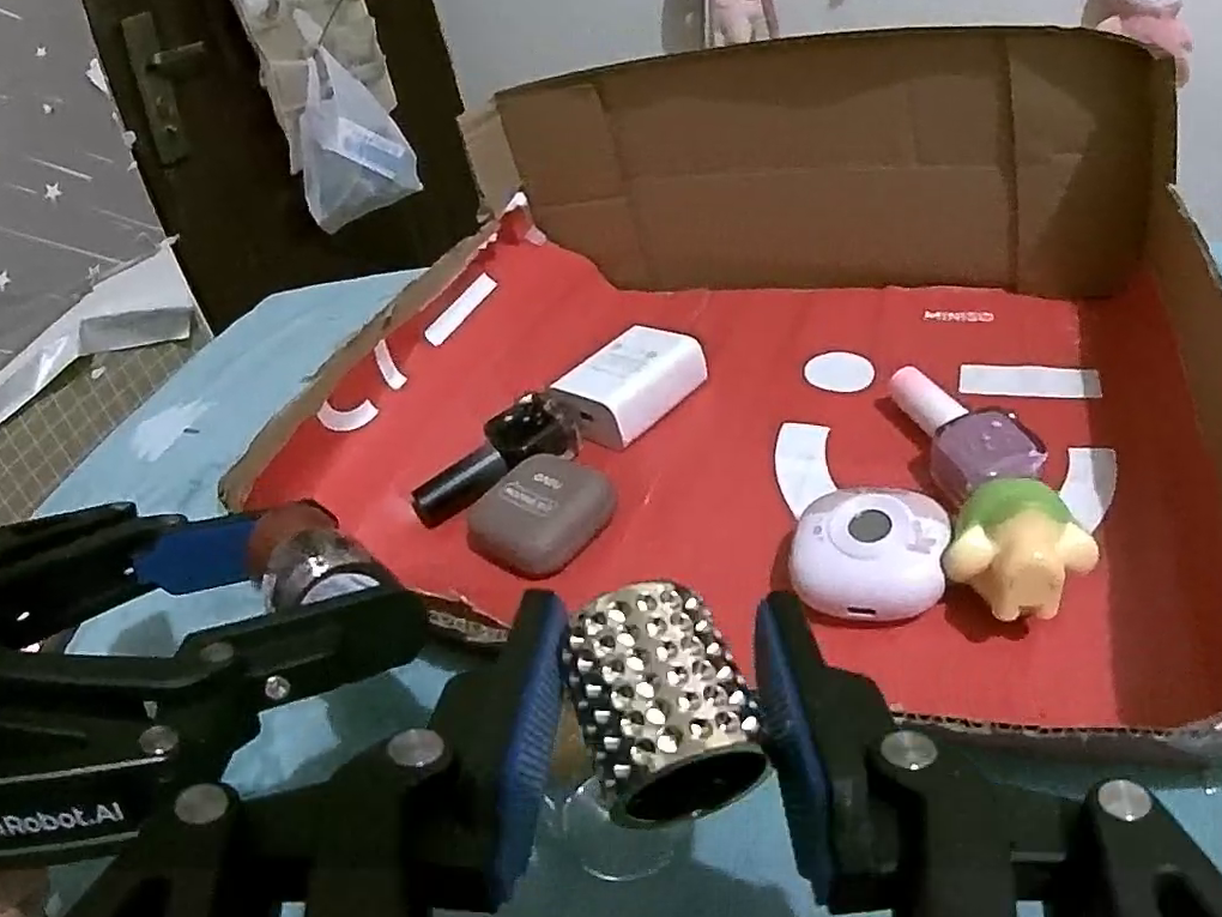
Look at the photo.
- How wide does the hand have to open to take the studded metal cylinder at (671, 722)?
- 2.3 cm
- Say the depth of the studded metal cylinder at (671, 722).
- 9.1 cm
